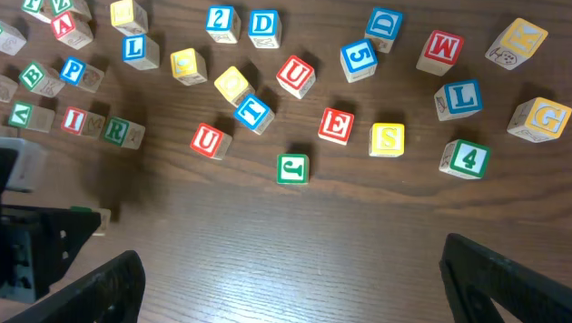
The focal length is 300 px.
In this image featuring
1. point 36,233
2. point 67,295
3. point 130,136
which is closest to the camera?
point 67,295

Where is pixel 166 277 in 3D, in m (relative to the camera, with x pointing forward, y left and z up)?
(0.346, 0.141, -0.137)

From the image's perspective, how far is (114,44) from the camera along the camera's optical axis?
1.264 ft

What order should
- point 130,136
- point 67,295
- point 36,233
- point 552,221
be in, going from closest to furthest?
point 67,295 → point 36,233 → point 552,221 → point 130,136

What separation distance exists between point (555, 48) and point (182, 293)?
478 mm

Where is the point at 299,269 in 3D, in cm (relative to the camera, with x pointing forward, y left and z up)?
(32.2, -1.4, -11.8)

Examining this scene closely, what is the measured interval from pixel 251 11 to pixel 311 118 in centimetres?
13.6

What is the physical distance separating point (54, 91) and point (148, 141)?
0.156 metres

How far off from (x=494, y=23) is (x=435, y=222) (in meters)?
0.219

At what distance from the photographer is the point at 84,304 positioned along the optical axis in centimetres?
6.9

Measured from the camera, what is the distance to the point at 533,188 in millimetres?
291

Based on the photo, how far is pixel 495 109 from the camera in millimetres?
303

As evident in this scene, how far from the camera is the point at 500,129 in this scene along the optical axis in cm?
30.0

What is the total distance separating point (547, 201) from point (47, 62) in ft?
2.045

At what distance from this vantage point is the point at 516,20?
27.8cm

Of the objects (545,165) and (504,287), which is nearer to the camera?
(504,287)

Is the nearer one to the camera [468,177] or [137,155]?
[468,177]

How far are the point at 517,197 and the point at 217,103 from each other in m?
0.336

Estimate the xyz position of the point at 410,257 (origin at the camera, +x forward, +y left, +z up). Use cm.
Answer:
(30.4, -12.9, -9.8)

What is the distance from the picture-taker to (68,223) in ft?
0.879

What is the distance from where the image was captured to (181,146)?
14.06 inches

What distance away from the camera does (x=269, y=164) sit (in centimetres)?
33.7

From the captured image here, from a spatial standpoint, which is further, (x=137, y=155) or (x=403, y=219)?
(x=137, y=155)
